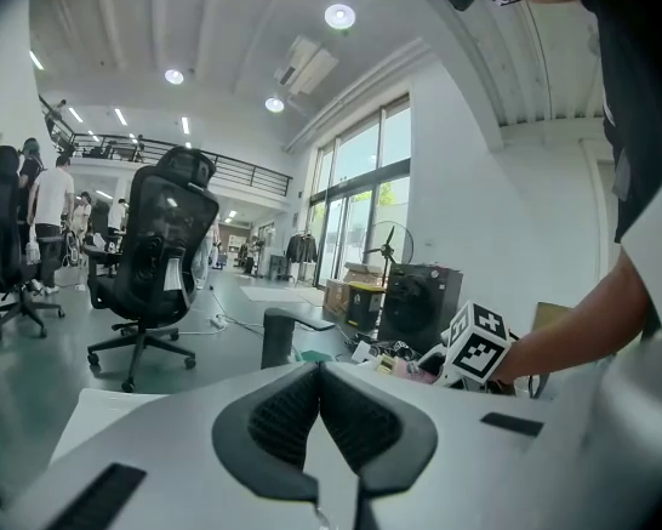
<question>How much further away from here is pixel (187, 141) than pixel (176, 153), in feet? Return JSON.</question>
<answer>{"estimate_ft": 11.8}</answer>
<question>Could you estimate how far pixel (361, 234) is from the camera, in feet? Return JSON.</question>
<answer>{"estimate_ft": 13.2}</answer>
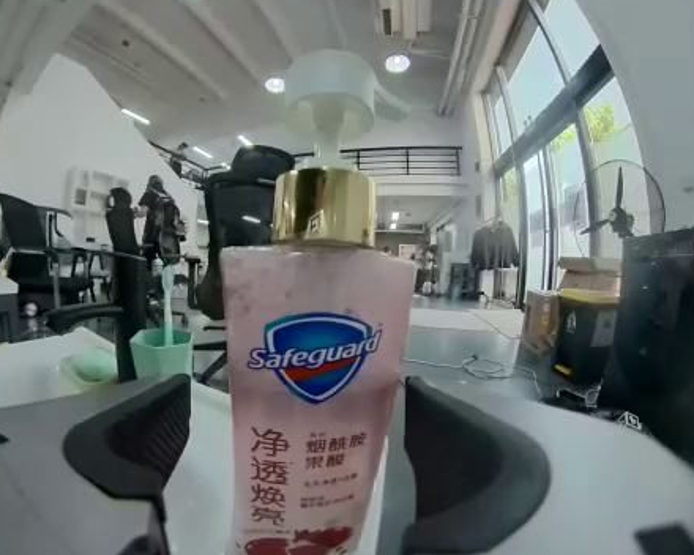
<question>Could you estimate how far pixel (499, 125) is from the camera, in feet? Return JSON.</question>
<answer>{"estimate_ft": 14.1}</answer>
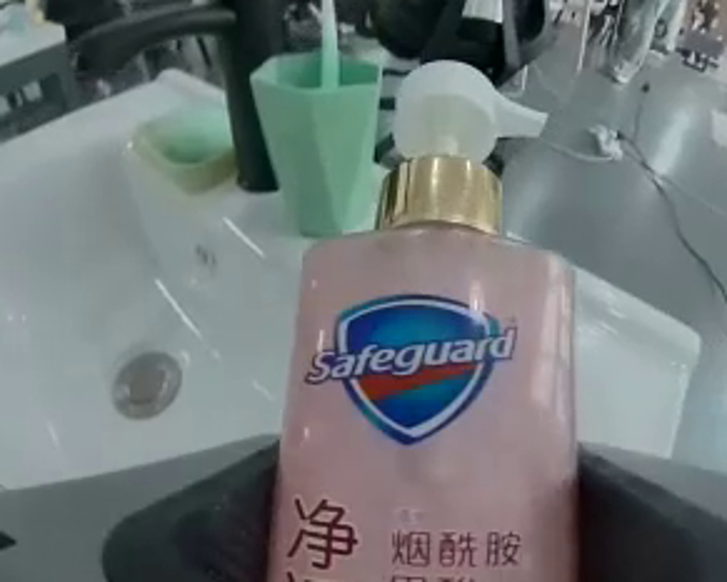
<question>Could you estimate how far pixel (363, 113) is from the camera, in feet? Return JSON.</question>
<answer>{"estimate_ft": 0.6}</answer>
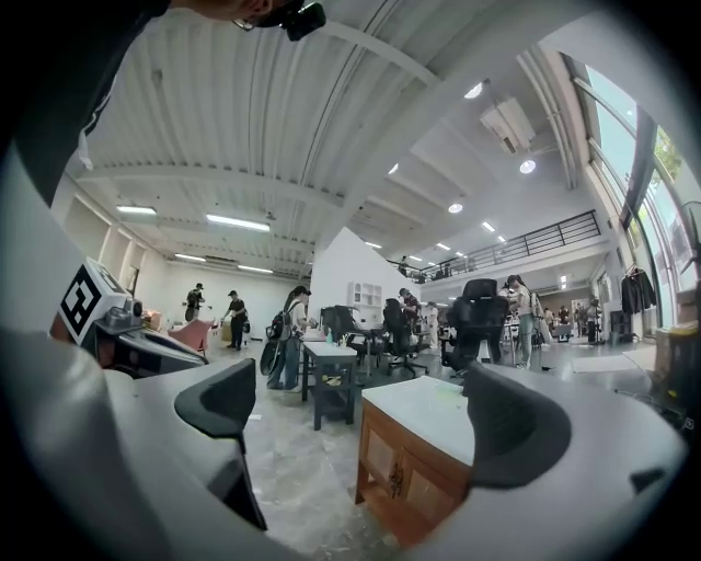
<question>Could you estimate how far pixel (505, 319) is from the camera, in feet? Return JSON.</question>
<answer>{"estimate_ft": 3.8}</answer>
